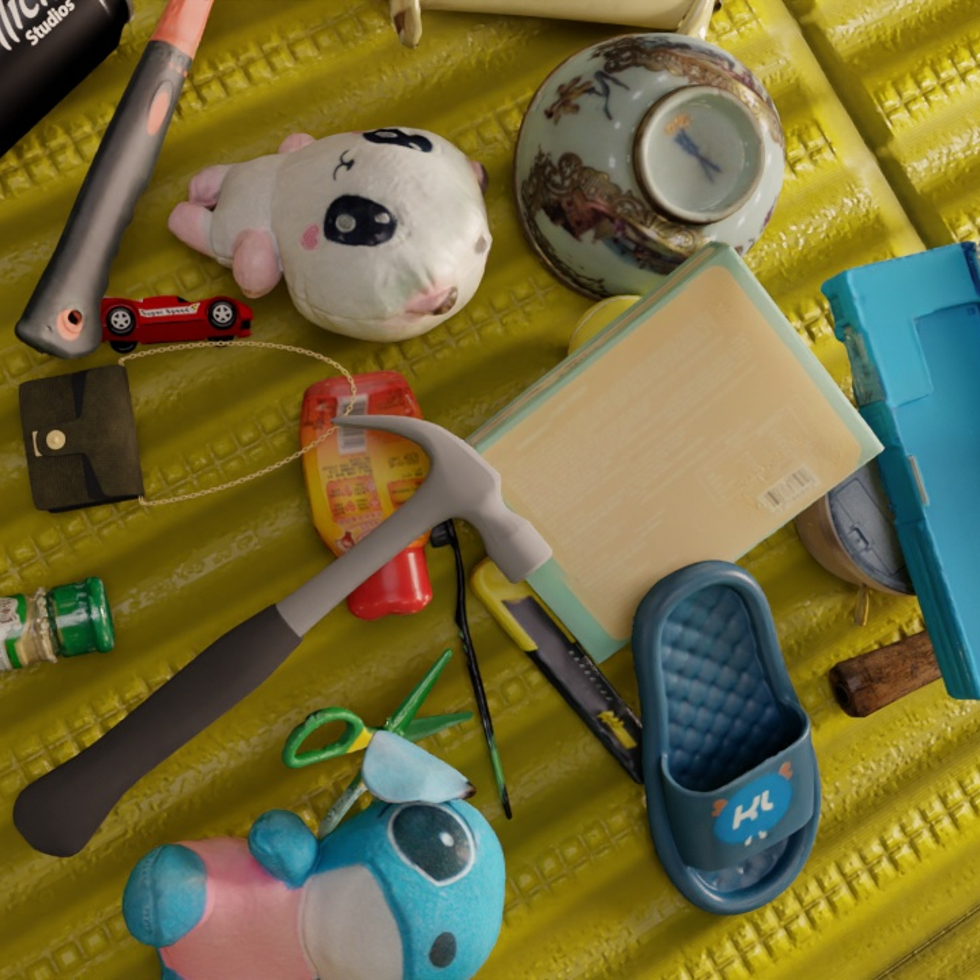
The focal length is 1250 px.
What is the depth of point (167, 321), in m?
0.679
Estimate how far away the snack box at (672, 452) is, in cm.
67.8
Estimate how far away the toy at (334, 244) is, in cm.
68.8
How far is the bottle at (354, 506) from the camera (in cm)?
69.2
